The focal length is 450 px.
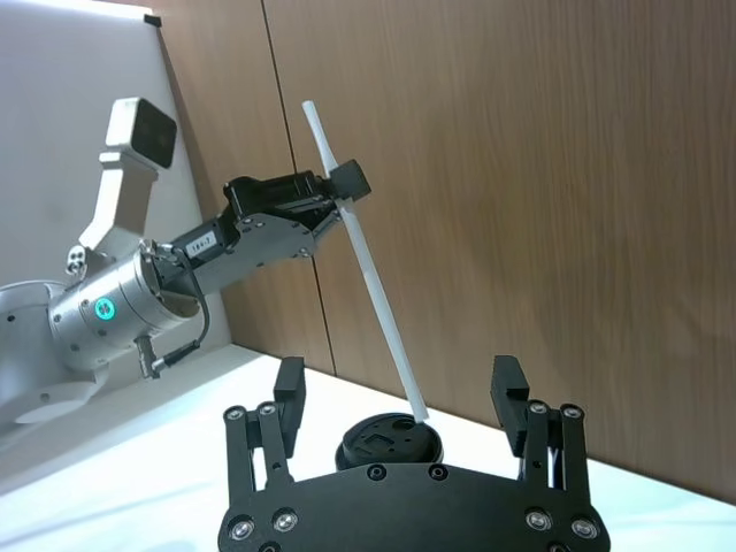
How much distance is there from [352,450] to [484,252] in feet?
0.809

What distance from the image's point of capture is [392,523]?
104mm

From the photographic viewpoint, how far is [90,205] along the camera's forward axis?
2.580 ft

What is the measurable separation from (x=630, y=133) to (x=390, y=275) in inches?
12.64

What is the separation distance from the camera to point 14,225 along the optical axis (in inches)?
28.03

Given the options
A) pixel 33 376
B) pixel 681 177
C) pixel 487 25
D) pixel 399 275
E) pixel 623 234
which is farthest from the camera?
pixel 399 275

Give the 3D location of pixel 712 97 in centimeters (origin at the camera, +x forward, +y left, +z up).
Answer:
(31.1, -23.8, 12.4)

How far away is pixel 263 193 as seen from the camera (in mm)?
252

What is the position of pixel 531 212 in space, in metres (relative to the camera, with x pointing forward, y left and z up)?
(0.431, -0.154, 0.061)

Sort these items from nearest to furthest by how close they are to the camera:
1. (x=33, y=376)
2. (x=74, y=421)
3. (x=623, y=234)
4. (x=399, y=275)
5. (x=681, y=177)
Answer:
(x=33, y=376) → (x=681, y=177) → (x=623, y=234) → (x=399, y=275) → (x=74, y=421)

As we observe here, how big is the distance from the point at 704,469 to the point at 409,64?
0.474m

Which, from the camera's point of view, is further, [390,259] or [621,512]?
[390,259]

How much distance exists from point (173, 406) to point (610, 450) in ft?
2.111

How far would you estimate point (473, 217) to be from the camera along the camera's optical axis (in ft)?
1.572

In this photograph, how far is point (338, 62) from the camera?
55.4 cm

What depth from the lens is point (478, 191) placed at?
1.528ft

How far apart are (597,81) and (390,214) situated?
0.887ft

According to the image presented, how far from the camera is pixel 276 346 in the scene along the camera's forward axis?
886mm

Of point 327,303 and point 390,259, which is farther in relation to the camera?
point 327,303

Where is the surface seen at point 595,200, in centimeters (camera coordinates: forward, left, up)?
(38.7, -19.3, 6.5)

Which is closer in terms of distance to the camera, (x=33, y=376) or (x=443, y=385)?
(x=33, y=376)

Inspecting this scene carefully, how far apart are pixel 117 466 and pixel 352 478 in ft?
2.039

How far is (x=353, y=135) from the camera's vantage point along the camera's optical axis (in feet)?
1.874
